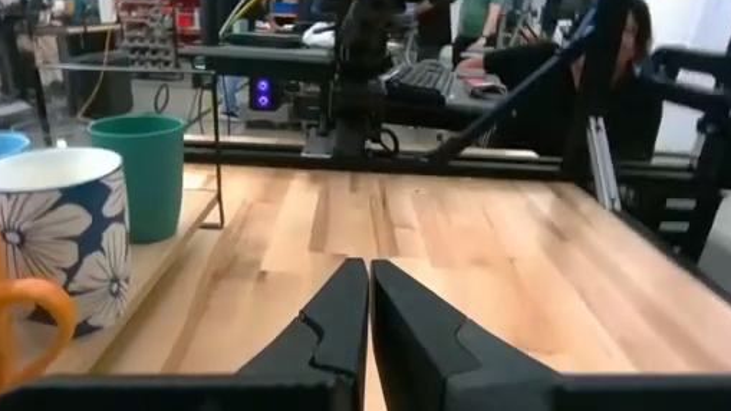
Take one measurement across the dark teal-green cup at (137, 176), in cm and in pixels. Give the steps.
Physical size ≈ 11.8 cm
Endpoints: (137, 115), (137, 242)
Size in pixels = 242 - 115 = 127 px
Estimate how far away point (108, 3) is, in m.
4.04
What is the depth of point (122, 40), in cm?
375.9
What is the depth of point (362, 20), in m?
0.61
